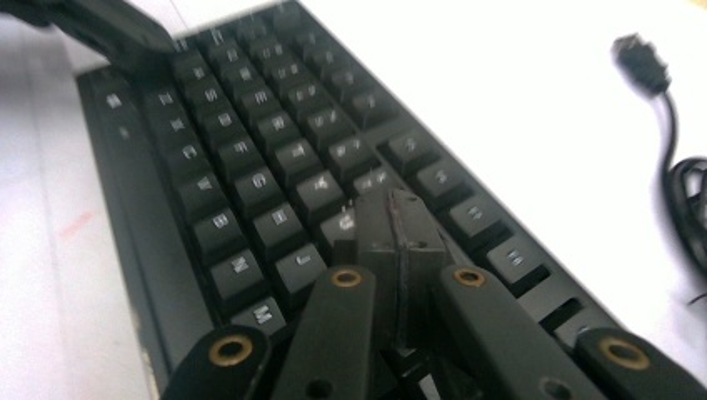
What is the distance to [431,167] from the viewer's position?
137 mm

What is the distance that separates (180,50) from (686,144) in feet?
0.833

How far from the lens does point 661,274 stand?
0.137 meters

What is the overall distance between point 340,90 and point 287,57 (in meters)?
0.038

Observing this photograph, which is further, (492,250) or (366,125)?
(366,125)

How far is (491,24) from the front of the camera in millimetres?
229

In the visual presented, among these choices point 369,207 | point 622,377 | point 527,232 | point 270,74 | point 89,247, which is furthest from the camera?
point 270,74

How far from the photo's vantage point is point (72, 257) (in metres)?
0.143

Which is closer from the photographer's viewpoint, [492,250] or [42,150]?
[492,250]

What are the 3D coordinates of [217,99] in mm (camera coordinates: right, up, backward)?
(-61, 45, -164)

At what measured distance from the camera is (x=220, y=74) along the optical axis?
17.6 centimetres

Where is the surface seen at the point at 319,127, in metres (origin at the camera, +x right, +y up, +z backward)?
(-0.014, 0.030, -0.151)

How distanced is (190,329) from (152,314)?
0.016 m

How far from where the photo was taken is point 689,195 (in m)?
0.149

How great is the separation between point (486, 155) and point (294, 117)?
0.090m

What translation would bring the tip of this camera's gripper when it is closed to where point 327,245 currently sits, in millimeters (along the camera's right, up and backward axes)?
(-17, -9, -9)

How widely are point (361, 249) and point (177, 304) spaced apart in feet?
0.230

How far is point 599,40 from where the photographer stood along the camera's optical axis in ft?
0.720

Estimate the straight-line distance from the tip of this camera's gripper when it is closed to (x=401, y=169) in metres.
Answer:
0.035

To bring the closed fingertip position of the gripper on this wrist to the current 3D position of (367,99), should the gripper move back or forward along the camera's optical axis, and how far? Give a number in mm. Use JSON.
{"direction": "forward", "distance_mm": 46}

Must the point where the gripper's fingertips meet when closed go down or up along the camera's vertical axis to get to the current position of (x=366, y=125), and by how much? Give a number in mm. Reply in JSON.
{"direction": "up", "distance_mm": 38}

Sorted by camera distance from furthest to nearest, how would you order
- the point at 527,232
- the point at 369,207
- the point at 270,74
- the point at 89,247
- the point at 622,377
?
the point at 270,74
the point at 89,247
the point at 527,232
the point at 369,207
the point at 622,377

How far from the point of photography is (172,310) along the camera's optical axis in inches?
4.44

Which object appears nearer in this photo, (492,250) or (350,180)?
(492,250)

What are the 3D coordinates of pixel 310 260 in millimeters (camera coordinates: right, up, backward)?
(-14, -20, -118)

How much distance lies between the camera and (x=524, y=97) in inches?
7.53

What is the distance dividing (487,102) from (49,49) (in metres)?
0.260
